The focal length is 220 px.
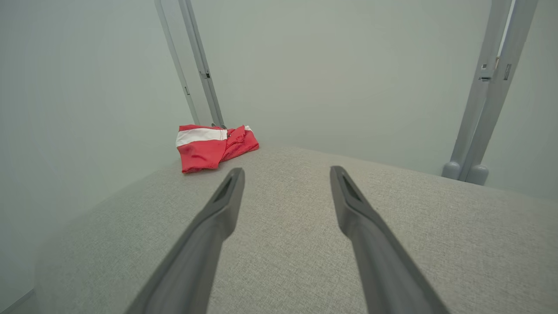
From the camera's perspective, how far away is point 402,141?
64.8 cm

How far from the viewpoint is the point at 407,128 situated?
622 mm

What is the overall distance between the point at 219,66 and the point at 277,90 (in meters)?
0.310

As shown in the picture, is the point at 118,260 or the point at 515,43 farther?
the point at 515,43

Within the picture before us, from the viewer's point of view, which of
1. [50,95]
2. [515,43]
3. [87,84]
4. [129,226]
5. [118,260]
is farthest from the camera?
[87,84]

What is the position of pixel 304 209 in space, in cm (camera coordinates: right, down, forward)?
(3.8, 8.0, 31.9)

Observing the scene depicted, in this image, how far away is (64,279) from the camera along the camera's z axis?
29.6cm

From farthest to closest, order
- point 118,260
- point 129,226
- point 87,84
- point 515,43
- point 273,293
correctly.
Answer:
point 87,84
point 515,43
point 129,226
point 118,260
point 273,293

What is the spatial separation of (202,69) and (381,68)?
30.22 inches

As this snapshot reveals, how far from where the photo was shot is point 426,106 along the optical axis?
57.1 centimetres

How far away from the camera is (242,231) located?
0.302m

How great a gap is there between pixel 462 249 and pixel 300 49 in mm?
660

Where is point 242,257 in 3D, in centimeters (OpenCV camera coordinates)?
(-4.6, 12.6, 26.7)

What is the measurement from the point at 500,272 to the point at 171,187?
1.637 feet

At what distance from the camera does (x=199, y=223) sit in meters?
0.076

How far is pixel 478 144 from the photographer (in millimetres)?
543

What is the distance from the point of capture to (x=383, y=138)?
2.223 ft

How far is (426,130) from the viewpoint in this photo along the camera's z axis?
597 millimetres

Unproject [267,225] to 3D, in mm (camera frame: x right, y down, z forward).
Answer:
(-16, 99, 305)

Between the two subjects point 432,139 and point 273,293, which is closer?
point 273,293

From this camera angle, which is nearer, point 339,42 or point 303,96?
point 339,42

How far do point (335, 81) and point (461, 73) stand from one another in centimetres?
31.7

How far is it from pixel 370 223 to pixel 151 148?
3.057 ft
